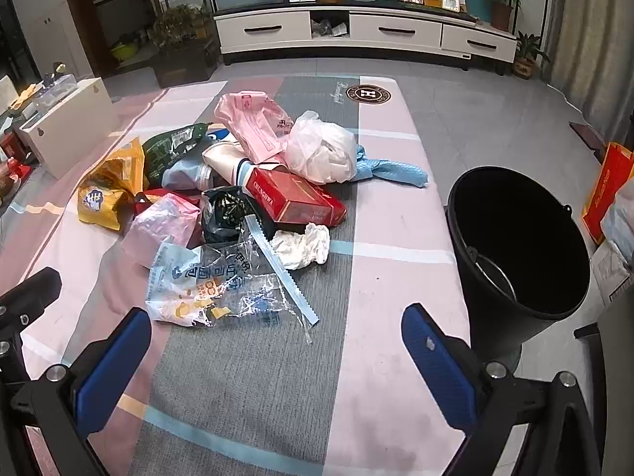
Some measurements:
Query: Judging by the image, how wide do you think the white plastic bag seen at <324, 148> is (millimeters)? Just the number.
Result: 79
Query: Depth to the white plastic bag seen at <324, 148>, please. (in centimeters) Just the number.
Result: 29
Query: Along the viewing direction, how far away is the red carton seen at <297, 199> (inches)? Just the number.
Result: 10
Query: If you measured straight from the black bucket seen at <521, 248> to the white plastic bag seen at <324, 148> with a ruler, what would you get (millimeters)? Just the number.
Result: 363
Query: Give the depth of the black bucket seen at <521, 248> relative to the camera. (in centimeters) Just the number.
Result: 36
